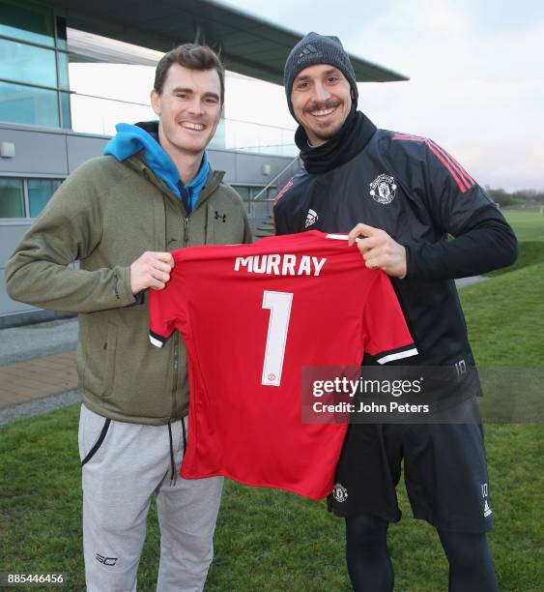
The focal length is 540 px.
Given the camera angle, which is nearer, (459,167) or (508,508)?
(459,167)

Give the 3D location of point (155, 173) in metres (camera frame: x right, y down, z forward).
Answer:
(-0.51, -0.54, 2.39)

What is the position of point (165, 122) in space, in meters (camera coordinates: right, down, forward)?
(-0.47, -0.77, 2.42)

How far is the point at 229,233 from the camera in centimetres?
263

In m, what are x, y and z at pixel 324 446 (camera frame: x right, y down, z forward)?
(0.24, 0.70, 2.52)

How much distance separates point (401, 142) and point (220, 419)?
1.55 metres

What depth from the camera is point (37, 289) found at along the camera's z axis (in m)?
2.17

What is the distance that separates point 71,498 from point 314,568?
1.90m

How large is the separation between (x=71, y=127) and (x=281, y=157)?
7.73 metres

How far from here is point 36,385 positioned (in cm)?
651

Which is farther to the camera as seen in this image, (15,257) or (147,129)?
(147,129)

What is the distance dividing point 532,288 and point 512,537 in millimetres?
10668

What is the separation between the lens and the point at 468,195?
2340 millimetres

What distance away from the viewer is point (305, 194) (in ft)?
8.86

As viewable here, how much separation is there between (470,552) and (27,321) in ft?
34.5

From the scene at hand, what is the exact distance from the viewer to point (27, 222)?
10.8 m

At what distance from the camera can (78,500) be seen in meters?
4.04

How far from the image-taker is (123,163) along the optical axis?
2.40 metres

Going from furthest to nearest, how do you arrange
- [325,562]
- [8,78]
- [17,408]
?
[8,78]
[17,408]
[325,562]

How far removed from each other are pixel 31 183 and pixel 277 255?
399 inches

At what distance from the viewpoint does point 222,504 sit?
13.5ft

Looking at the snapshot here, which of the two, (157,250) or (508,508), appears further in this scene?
(508,508)

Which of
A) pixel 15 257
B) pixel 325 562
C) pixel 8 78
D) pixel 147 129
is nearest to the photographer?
pixel 15 257
